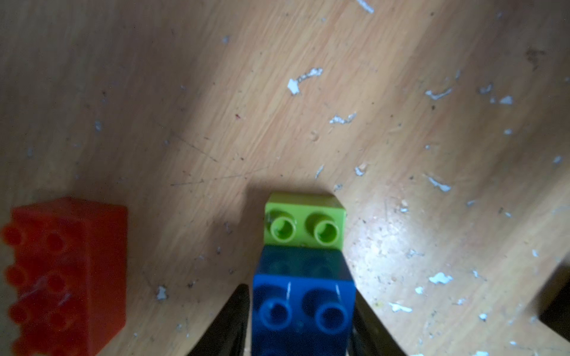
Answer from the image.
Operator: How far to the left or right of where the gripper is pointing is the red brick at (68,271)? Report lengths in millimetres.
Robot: Left by 88mm.
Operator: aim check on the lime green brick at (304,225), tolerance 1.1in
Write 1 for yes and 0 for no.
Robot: 0
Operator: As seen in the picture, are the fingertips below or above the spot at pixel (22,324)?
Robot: Above.
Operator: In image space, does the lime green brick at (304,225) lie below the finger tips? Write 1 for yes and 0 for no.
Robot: 0.
